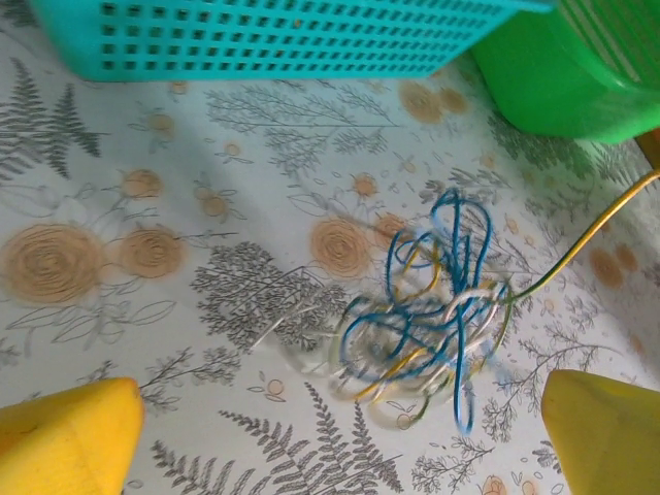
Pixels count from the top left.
Depth estimate for the teal basket at <120, 40>, please. Measure in cm. No need to be exact.
Answer:
19
Where is the green basket at <571, 71> left-right relative to the gripper fingers, and how far? Measure in cm. No need to be exact. Use signs: + is right.
Answer:
18
vertical offset of the green basket at <571, 71> from the tool axis in the gripper's frame? Measure in cm. No need to be exact. Positive means up.
Answer:
6
What lateral correction lines the TCP up with the teal basket at <120, 40>? Measure in cm. No need to be exact. Count right as positive.
Answer:
-11
The green basket at <571, 71> is how far from the camera? Measure in cm. No need to be exact.
Answer:
31
